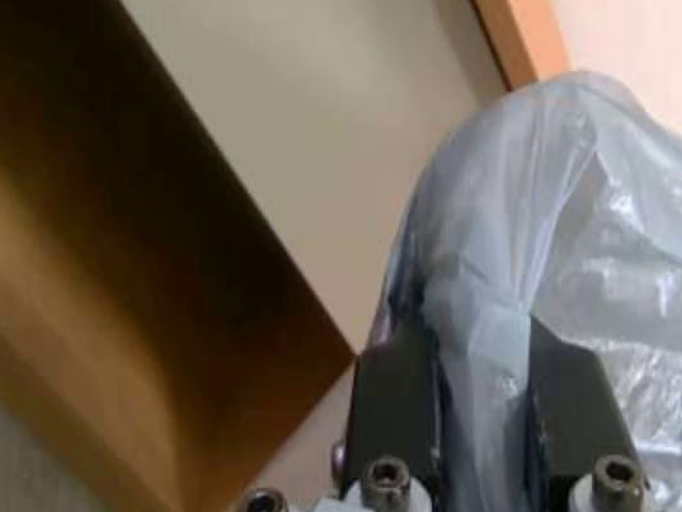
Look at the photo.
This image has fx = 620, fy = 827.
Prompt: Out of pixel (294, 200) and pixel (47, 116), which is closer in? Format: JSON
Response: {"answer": "pixel (294, 200)"}

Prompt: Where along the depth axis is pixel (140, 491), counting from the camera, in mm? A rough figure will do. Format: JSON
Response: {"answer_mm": 495}

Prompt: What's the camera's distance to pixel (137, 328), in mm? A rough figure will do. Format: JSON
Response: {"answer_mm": 533}

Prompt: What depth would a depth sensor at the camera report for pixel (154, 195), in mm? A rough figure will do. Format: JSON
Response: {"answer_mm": 602}

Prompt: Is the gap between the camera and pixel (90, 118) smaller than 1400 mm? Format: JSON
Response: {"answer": true}

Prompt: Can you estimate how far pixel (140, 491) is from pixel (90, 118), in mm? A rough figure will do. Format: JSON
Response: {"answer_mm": 245}

